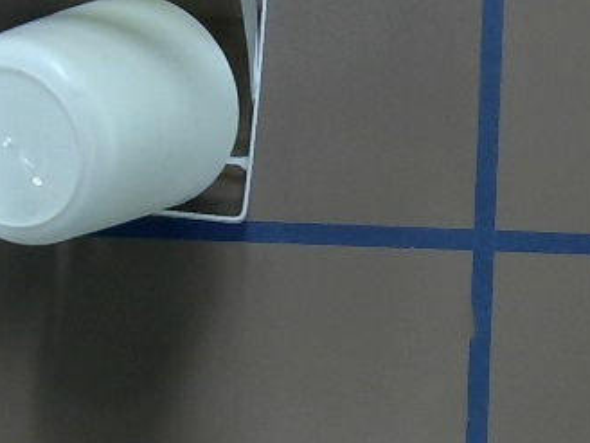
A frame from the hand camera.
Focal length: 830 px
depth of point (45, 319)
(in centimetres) 37.6 cm.
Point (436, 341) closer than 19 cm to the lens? No.
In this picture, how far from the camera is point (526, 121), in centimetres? 39.0 cm.
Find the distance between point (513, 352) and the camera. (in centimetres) 38.2 cm.
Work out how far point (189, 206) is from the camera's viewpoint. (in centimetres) 37.9 cm.
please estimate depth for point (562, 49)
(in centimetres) 39.3 cm.
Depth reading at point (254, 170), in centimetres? 38.3 cm.
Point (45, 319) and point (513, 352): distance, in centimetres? 21.5 cm.
